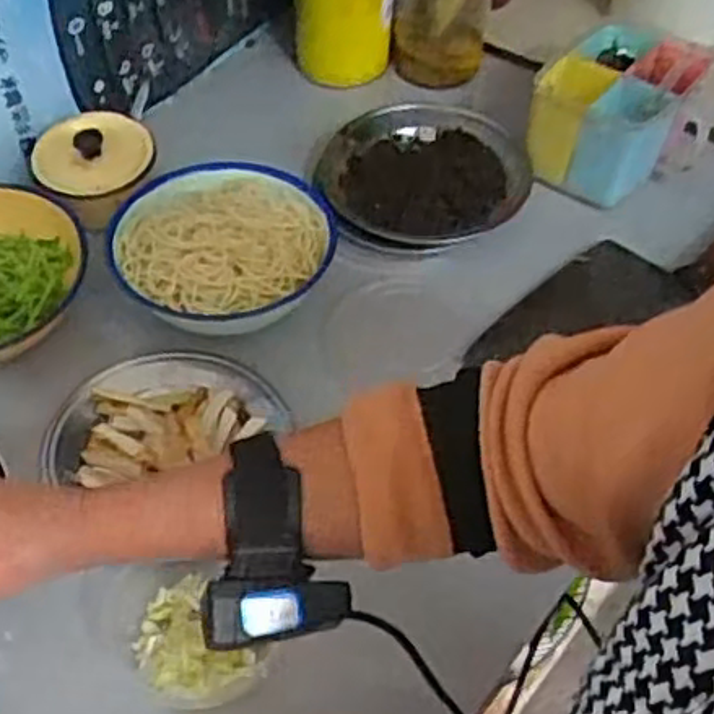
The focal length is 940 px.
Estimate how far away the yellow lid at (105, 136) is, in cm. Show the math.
Endpoints: (30, 156), (155, 156)
True size ≈ 11.1 cm
Apparent size = 155 - 30 = 125 px
Depth = focal length × true size / apparent size = 940 × 11.1 / 125 = 83.5 cm
